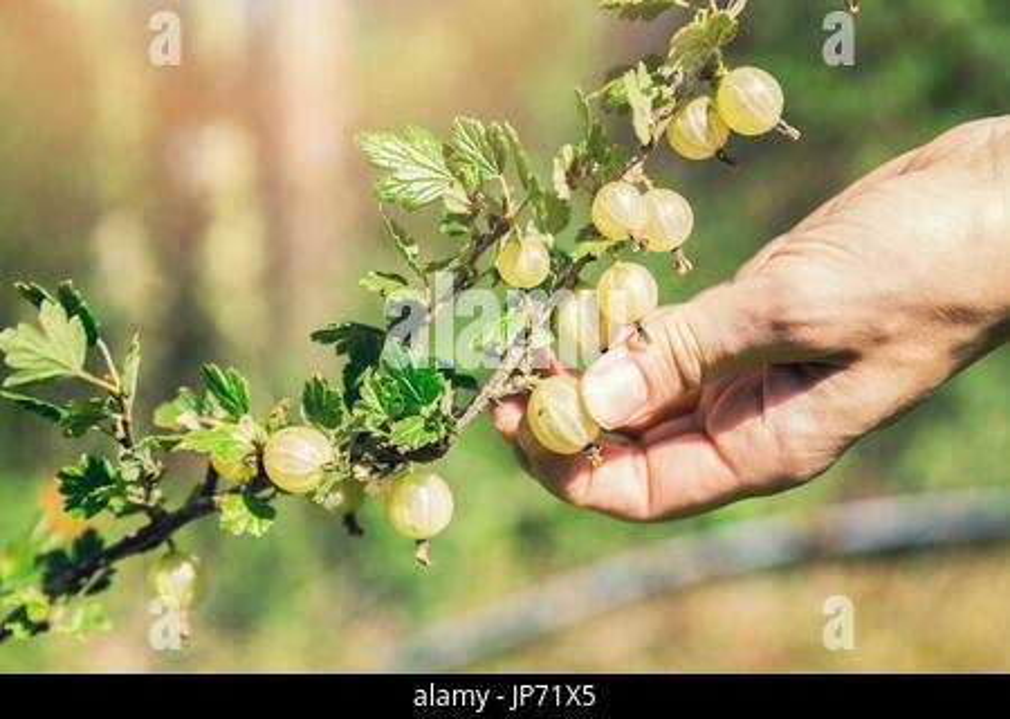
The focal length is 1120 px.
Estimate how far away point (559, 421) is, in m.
0.283
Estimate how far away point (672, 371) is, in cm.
32.8
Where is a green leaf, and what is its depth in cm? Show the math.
Position in the image: (528, 178)
Edges: (508, 124), (548, 230)
Size in the image = √((548 - 508)² + (230 - 124)²) = 113 px
Real size ≈ 2.6 cm
Depth = focal length × real size / size in the image = 1120 × 2.6 / 113 = 25.8 cm
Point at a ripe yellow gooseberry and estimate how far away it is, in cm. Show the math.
Position in the image: (559, 416)
Edges: (544, 380), (575, 452)
Size in the image = √((575 - 544)² + (452 - 380)²) = 78 px
Real size ≈ 2.0 cm
Depth = focal length × real size / size in the image = 1120 × 2.0 / 78 = 28.7 cm
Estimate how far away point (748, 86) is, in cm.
27.3
